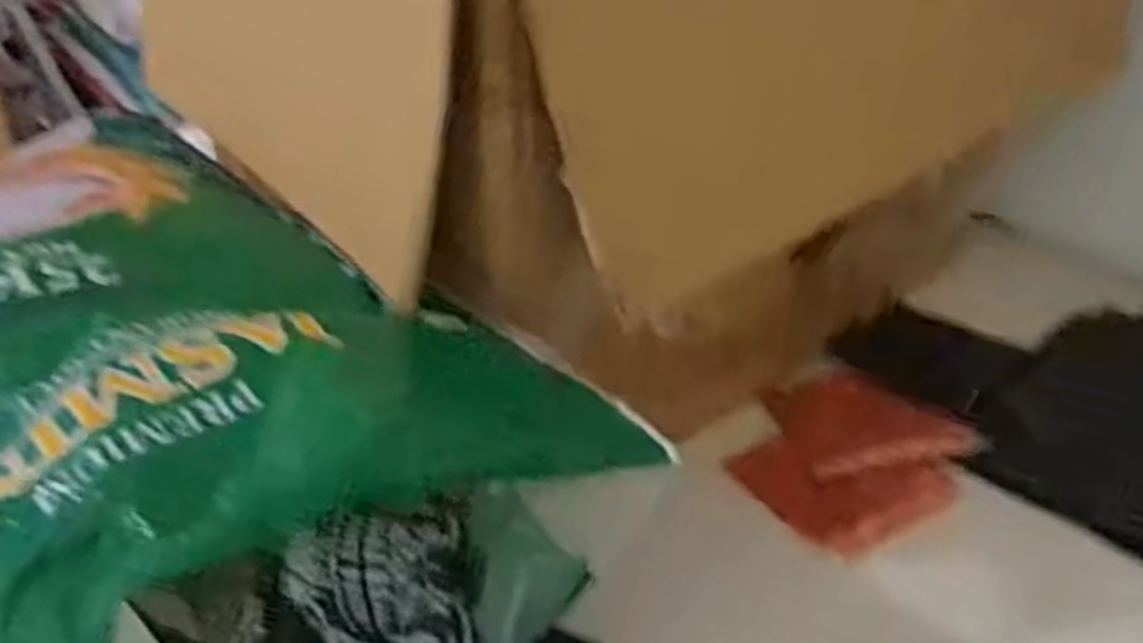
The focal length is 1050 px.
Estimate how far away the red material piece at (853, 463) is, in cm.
78.9
